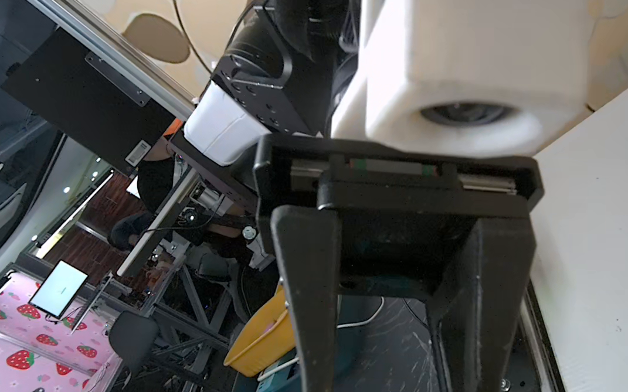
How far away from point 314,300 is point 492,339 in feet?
0.188

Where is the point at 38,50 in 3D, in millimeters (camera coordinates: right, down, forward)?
(-485, -237, 822)

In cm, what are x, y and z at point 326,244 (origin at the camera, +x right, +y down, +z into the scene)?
(0.5, 1.6, 13.3)

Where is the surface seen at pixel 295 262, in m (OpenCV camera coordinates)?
(-0.005, 0.021, 0.131)

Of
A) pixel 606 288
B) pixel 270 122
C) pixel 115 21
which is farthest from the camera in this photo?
pixel 115 21

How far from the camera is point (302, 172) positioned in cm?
14.7

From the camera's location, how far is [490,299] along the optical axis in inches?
4.58

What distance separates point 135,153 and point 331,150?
0.830 meters

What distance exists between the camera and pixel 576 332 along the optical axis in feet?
1.246

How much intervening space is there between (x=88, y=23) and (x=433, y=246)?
73.1 cm

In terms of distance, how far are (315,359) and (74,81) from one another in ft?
2.906

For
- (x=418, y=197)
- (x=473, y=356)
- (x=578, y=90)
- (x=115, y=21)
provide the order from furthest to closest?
(x=115, y=21) → (x=418, y=197) → (x=473, y=356) → (x=578, y=90)

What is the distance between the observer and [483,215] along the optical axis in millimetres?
129

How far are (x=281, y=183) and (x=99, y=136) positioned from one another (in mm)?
823

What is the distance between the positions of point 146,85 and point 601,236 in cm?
72.1

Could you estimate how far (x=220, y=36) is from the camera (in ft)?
2.230

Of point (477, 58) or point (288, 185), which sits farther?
point (288, 185)

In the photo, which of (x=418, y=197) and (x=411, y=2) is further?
(x=418, y=197)

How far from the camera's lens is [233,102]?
0.255 m

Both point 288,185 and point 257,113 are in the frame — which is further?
point 257,113

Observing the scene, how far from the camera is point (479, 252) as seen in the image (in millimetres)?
123

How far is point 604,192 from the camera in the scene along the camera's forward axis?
1.490 feet

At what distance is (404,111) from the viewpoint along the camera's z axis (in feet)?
0.215
